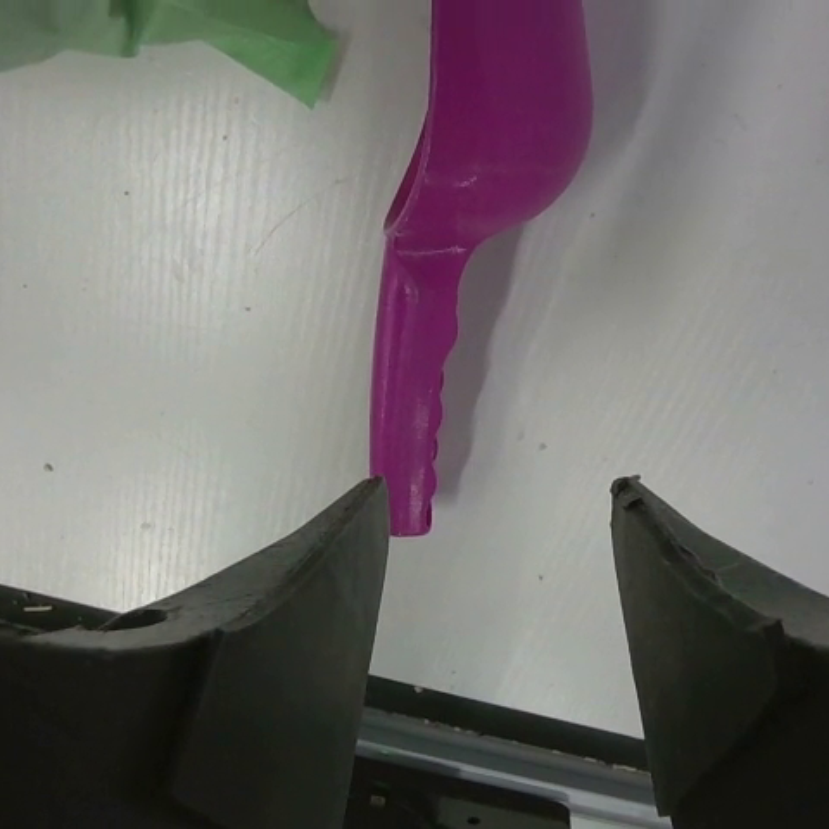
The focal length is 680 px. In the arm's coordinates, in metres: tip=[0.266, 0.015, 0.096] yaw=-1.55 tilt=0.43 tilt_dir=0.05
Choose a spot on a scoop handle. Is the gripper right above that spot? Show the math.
Scoop handle: at (417, 303)
Spot straight below the gripper: (504, 350)
Offset right in the image ≈ -0.023 m
Offset up in the image ≈ 0.027 m
Image right, in the arm's axes = (cos(yaw), sin(yaw)) = (cos(-1.55), sin(-1.55)) = (0.021, -1.000)
Image up, in the arm's axes = (-sin(yaw), cos(yaw)) = (1.000, 0.021)
Move = offset right * image right + offset up * image up = -0.023 * (0.021, -1.000) + 0.027 * (1.000, 0.021) = (0.027, 0.024) m
Goal = tip + move = (0.266, 0.015) + (0.027, 0.024) = (0.293, 0.039) m
Length of the move = sqrt(0.027^2 + 0.024^2) = 0.036 m
Lined up (within 0.02 m)? 0.036 >= 0.02, so no
